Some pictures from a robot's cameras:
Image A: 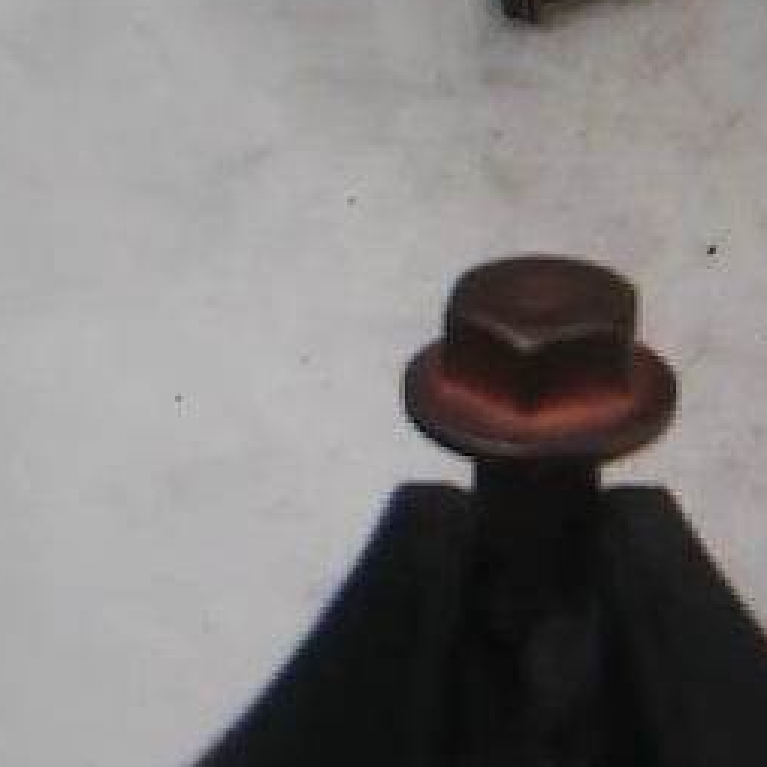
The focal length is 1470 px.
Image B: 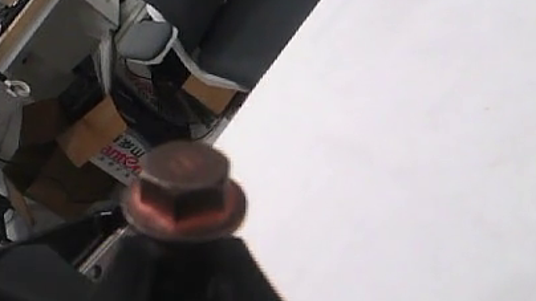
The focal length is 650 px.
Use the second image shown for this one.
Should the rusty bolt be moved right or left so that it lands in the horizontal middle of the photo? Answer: right
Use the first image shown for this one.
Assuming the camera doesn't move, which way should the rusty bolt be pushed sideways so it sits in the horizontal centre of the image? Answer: left
